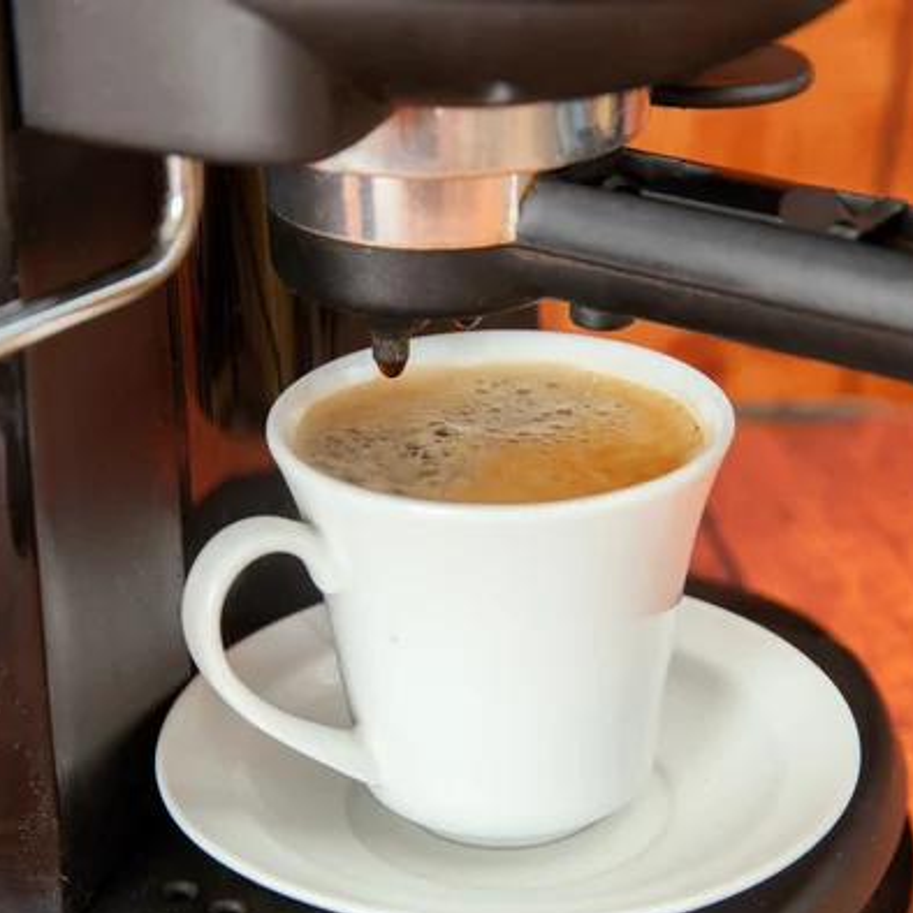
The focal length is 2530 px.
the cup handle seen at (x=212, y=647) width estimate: 29 mm
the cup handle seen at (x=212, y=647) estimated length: 47 mm
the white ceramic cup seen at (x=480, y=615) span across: 92 mm
